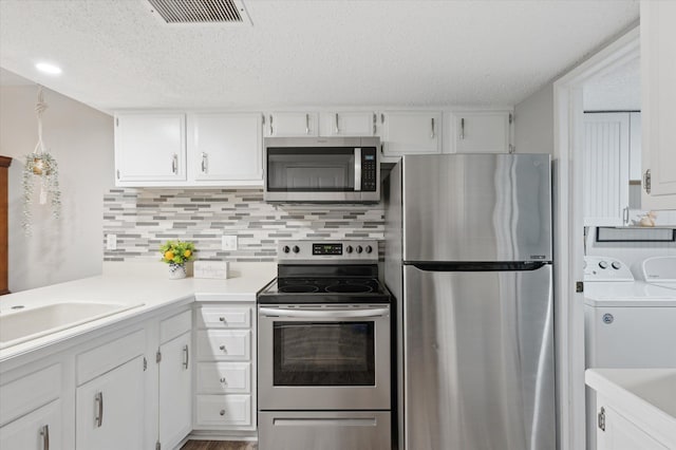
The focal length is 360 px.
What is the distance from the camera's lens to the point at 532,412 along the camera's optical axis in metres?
1.82

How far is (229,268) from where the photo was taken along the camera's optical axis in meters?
2.71

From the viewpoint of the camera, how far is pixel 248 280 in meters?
2.55

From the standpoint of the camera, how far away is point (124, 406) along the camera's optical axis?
1.58 m

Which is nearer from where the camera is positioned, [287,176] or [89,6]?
[89,6]

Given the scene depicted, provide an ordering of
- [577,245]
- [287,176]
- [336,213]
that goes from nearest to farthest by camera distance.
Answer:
[577,245], [287,176], [336,213]

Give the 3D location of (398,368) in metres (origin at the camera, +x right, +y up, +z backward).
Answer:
(0.33, -0.79, -1.99)

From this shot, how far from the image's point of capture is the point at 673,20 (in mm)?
903

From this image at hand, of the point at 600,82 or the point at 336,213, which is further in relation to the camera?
the point at 336,213

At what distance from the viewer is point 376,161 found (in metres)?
2.27

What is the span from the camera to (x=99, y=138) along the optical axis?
9.16 ft

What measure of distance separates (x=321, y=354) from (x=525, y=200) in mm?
1352

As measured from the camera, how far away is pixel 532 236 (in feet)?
6.02

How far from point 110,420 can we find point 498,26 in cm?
227

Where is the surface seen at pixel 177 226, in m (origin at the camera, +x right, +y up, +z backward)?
(-1.21, -0.01, -2.73)

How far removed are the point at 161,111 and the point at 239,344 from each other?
1626 millimetres

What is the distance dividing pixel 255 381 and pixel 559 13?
7.49ft

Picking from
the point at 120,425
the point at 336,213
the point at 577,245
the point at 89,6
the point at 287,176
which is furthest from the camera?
the point at 336,213

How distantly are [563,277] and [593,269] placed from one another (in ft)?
3.02

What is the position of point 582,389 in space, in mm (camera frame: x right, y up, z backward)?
(1235, -830, -1822)

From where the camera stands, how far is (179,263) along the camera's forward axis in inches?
102

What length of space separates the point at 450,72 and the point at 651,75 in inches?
40.6
